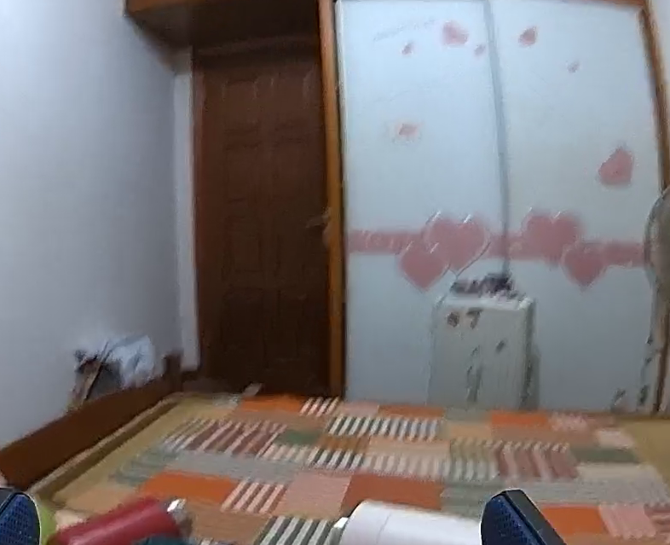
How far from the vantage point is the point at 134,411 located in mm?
1284

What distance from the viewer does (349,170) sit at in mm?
2272

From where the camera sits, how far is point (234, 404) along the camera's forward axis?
1450mm

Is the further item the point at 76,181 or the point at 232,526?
the point at 76,181

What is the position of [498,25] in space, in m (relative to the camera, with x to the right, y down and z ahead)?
(0.752, -1.115, 2.105)

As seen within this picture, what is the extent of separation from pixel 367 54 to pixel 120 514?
221.7 cm

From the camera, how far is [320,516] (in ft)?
2.727

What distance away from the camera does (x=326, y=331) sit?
9.468 ft

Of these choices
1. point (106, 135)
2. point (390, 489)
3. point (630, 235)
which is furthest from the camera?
point (106, 135)

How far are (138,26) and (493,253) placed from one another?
83.16 inches

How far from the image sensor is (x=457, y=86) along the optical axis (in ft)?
7.109

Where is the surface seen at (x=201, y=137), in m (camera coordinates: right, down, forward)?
(-0.755, -0.804, 2.961)

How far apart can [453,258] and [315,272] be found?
2.995 ft

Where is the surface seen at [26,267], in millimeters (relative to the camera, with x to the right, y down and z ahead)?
(-1097, -48, 1671)

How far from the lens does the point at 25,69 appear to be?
1628 millimetres

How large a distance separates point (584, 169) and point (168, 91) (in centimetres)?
224.3

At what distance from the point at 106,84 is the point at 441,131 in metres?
1.521

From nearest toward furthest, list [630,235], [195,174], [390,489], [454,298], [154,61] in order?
[390,489], [454,298], [630,235], [154,61], [195,174]

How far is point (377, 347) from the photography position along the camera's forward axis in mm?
2285

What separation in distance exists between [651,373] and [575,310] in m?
0.439

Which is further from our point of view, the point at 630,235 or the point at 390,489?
the point at 630,235

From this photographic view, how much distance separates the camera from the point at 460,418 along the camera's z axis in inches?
53.03

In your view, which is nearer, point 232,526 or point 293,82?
point 232,526
